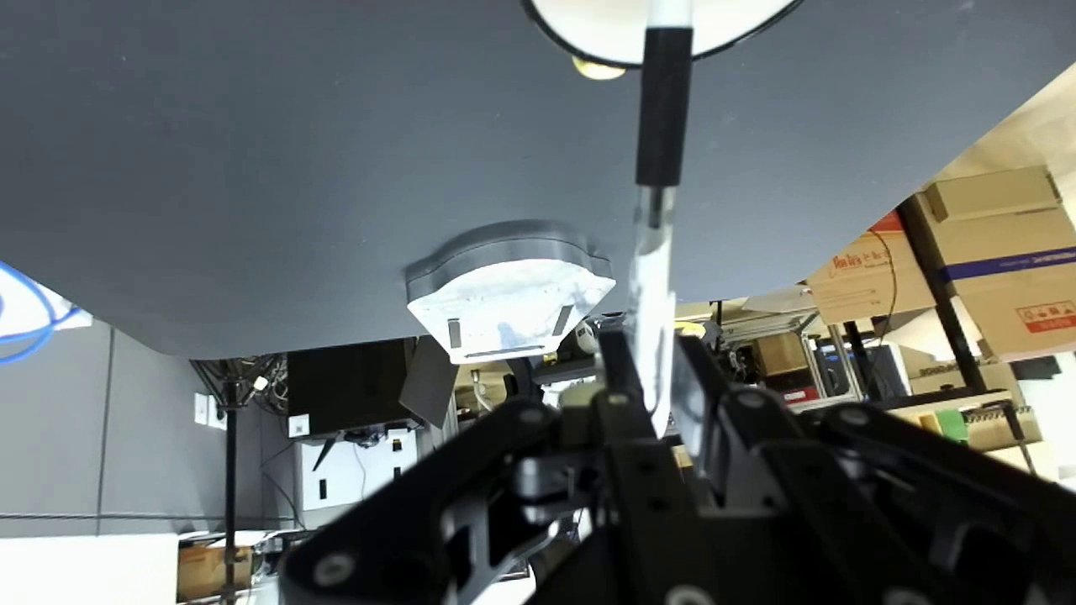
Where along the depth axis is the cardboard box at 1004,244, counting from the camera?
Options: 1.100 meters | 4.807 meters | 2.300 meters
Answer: 2.300 meters
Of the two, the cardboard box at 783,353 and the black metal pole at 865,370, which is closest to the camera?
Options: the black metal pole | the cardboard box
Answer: the black metal pole
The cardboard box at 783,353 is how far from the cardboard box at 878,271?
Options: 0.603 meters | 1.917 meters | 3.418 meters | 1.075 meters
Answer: 1.917 meters
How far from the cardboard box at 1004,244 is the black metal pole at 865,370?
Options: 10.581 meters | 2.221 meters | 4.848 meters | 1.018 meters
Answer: 1.018 meters
